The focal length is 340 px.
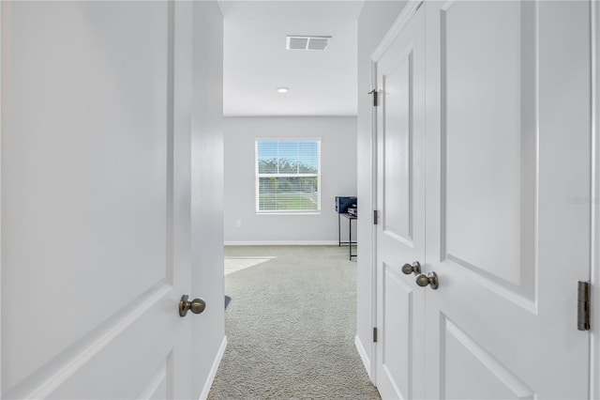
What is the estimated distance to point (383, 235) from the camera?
1.90 meters

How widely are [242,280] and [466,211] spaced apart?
3.68 m

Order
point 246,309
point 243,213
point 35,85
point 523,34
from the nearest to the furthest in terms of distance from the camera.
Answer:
point 35,85 < point 523,34 < point 246,309 < point 243,213

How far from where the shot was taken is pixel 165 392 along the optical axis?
0.84 m

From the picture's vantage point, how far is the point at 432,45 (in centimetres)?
124

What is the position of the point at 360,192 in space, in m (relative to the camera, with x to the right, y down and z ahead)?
(0.44, -0.05, 2.44)

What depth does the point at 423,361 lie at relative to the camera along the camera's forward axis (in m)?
1.33

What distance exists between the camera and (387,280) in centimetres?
186

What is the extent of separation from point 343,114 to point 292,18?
13.2 feet

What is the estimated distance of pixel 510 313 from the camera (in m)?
0.80

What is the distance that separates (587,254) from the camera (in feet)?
1.99

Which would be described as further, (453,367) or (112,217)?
(453,367)

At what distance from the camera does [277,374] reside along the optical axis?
7.14 ft

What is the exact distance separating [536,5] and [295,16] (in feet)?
7.08

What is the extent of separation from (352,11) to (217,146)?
141cm

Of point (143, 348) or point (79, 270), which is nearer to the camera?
point (79, 270)

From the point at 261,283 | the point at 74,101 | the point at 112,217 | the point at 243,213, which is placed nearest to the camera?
the point at 74,101

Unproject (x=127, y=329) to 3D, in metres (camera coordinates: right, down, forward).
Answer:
(-0.34, 0.26, 0.67)

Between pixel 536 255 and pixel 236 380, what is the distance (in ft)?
6.34

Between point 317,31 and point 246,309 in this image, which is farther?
point 246,309

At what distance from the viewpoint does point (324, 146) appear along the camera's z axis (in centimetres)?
684

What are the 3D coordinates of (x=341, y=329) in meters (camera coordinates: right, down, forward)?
(0.36, 1.10, 2.88)

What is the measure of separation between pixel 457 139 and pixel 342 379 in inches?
66.6
